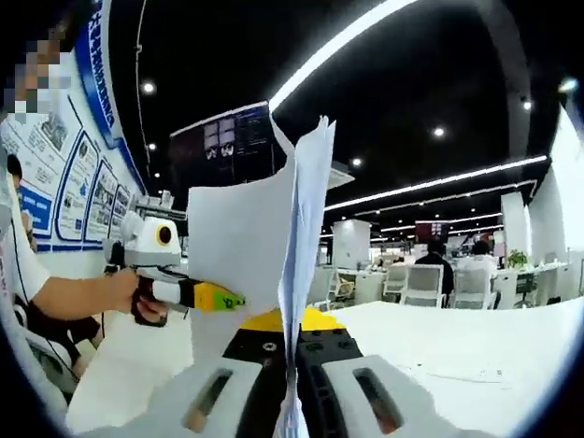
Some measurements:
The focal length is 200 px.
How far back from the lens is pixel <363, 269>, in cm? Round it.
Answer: around 444 centimetres
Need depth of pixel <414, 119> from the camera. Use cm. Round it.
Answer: around 227 centimetres
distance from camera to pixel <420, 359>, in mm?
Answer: around 294 millimetres
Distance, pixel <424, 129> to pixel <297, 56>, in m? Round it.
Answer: around 2.26 metres
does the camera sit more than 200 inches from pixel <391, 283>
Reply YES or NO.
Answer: NO
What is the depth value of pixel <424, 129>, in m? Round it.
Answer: around 2.41 metres
